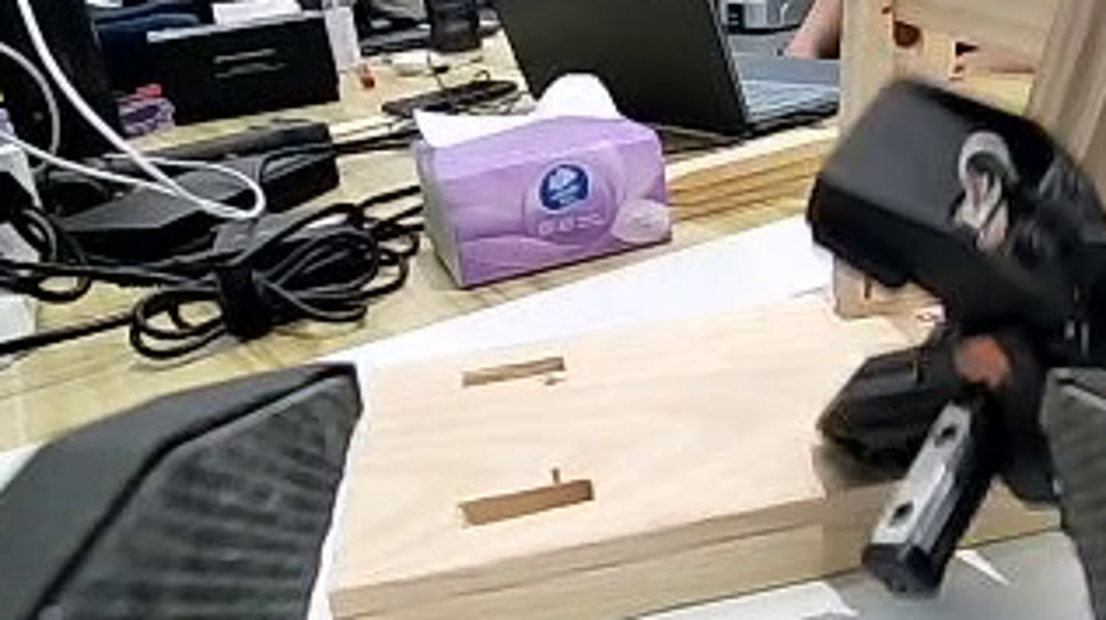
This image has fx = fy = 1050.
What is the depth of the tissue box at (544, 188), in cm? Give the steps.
True size ≈ 12.9 cm
Edges: (428, 214), (664, 163)
Apparent size = √((664 - 428)² + (214 - 163)²) = 241 px
Distance from the camera = focal length · true size / apparent size = 1050 · 12.9 / 241 = 56.2 cm
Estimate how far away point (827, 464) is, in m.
0.298
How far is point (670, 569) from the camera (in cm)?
28.0
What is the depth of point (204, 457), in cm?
7.2
